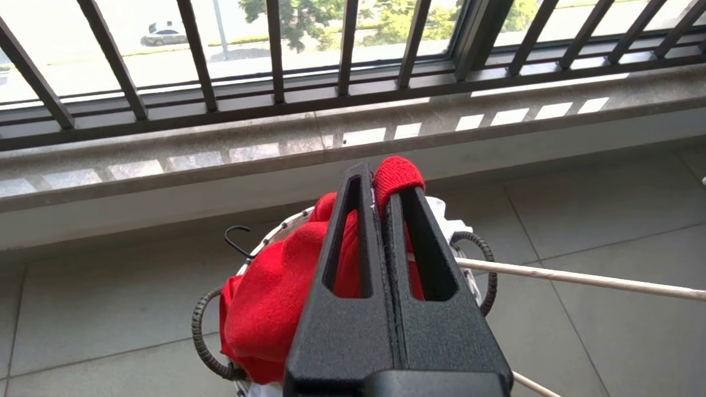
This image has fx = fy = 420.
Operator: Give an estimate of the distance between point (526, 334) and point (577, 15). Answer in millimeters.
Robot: I get 698 millimeters.
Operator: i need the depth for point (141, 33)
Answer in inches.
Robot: Around 25.4 inches.
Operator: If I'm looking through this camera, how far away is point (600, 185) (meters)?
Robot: 1.174 meters from the camera.
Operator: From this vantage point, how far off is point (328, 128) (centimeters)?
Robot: Estimated at 84.4 centimeters.
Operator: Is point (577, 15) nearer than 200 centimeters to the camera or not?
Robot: yes
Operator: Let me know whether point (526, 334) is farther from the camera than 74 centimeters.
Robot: yes
